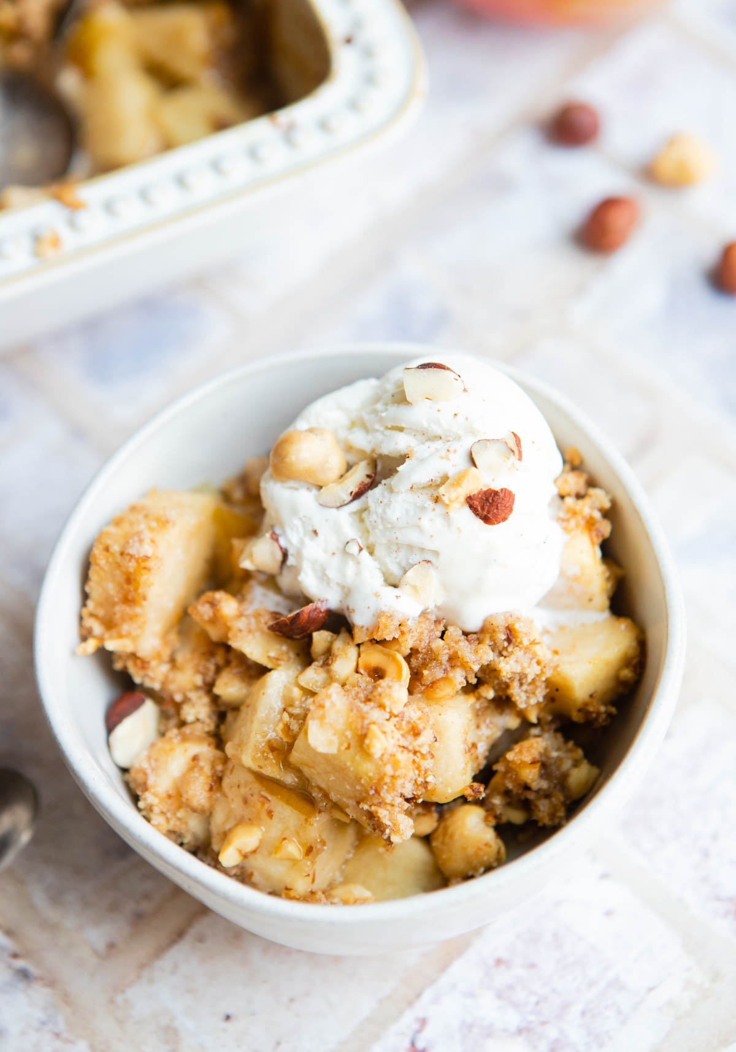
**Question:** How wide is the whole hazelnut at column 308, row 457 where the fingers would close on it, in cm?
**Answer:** 1.4

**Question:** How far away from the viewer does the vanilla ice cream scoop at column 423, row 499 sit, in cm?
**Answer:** 27.1

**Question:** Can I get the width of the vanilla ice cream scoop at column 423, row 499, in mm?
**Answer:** 54

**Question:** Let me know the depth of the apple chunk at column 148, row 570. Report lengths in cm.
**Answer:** 27.8

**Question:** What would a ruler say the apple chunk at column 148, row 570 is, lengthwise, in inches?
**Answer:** 1.3

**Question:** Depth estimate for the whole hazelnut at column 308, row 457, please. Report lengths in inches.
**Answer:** 10.8

